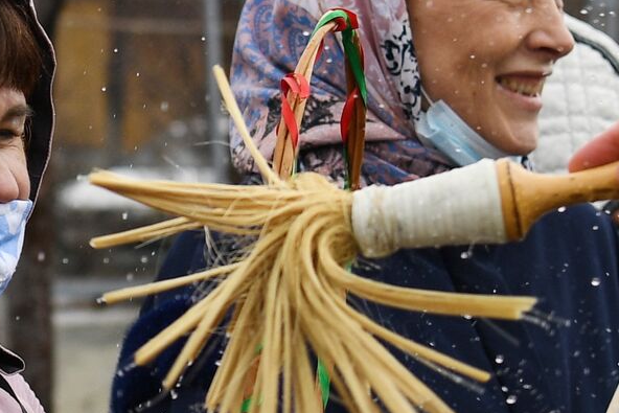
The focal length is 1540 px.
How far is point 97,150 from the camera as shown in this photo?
8.48 metres

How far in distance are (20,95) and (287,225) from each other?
1.81 ft

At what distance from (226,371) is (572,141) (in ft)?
5.03

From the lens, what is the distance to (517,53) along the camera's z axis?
252cm

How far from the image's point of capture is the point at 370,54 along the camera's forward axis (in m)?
2.47

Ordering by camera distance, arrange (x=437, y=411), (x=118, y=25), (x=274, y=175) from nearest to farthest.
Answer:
1. (x=437, y=411)
2. (x=274, y=175)
3. (x=118, y=25)

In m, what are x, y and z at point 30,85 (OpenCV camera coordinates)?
(-0.38, -0.16, 2.12)

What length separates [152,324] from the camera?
2322 mm

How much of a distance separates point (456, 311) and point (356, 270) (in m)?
0.80

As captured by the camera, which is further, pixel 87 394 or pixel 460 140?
pixel 87 394

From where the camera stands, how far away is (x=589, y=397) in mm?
2436

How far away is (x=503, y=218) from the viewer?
158cm

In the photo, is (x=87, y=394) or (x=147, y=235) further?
(x=87, y=394)

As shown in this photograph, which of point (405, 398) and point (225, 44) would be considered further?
point (225, 44)

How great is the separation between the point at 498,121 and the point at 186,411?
0.70m

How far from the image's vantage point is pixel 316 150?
7.93 ft

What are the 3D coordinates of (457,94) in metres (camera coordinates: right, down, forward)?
(0.24, -0.18, 2.51)

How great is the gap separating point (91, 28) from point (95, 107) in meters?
0.66

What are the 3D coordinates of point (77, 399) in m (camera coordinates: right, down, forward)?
(-1.48, 1.24, 9.86)

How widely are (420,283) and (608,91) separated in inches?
35.7

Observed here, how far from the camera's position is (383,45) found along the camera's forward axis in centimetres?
246

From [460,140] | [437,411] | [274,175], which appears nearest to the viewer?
[437,411]

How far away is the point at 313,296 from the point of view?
1581 mm
